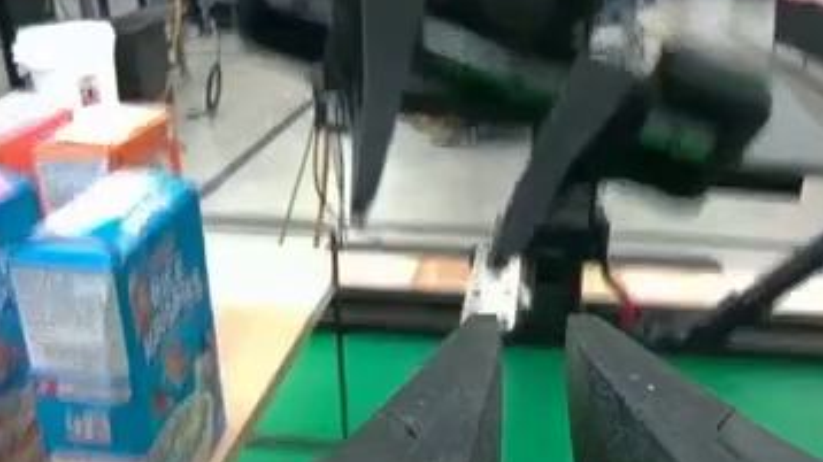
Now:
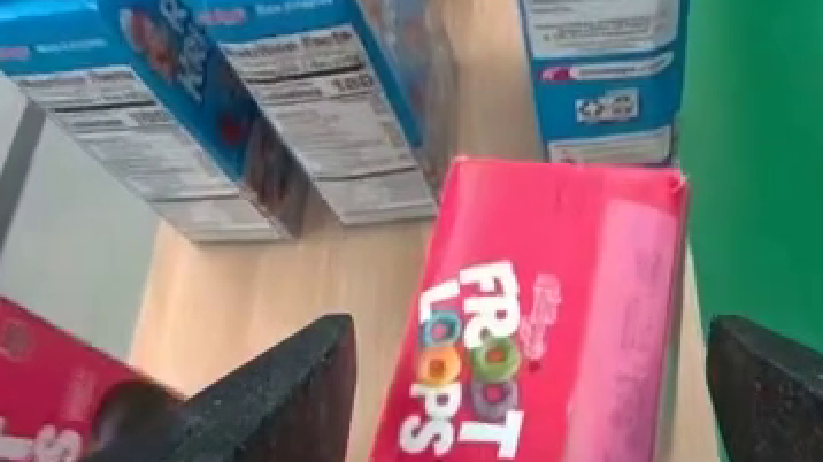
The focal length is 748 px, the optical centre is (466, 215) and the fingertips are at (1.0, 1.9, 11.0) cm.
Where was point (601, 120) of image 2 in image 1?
[86, 441]
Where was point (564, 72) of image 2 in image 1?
[53, 387]
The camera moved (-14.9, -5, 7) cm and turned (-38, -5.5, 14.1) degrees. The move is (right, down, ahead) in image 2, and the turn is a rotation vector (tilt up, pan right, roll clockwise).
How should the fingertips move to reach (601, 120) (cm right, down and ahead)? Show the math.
In image 1: (86, 441)
Lens distortion: small
With the camera's turn undone = (86, 441) rotated by (38, 5.5, -14.1) degrees = (178, 8)
Parallax in x = 178 - 601 = -423 px
Pixels from centre = 178 - 466 = -288 px
Depth = (focal length · move right - pixels from centre · move ahead) / parallax = (748 · (-14.9) - (-288) · 7) / (-423) = (-11145.2 - (-2016)) / (-423) = -9129.2 / (-423) = 21.6 cm
Right of the camera = (x - centre x) · depth / focal length = (601 - 466) · 21.6 / 748 = 3.9 cm
Down from the camera = (y - centre y) · depth / focal length = (120 - 215) · 21.6 / 748 = -2.7 cm
Offset = (right, down, depth) - fingertips = (3.9, -2.7, 21.6) - (1.0, 1.9, 11.0) = (2.9, -4.6, 10.6) cm
Between the fingers? no
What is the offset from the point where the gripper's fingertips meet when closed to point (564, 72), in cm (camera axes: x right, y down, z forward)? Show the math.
In image 1: (53, 387)
Lens distortion: small
With the camera's turn undone = (53, 387) rotated by (38, 5.5, -14.1) degrees = (123, -34)
Parallax in x = 123 - 564 = -441 px
Pixels from centre = 123 - 466 = -343 px
Depth = (focal length · move right - pixels from centre · move ahead) / parallax = (748 · (-14.9) - (-343) · 7) / (-441) = (-11145.2 - (-2401)) / (-441) = -8744.2 / (-441) = 19.8 cm
Right of the camera = (x - centre x) · depth / focal length = (564 - 466) · 19.8 / 748 = 2.6 cm
Down from the camera = (y - centre y) · depth / focal length = (72 - 215) · 19.8 / 748 = -3.8 cm
Offset = (right, down, depth) - fingertips = (2.6, -3.8, 19.8) - (1.0, 1.9, 11.0) = (1.6, -5.7, 8.8) cm
Between the fingers? no
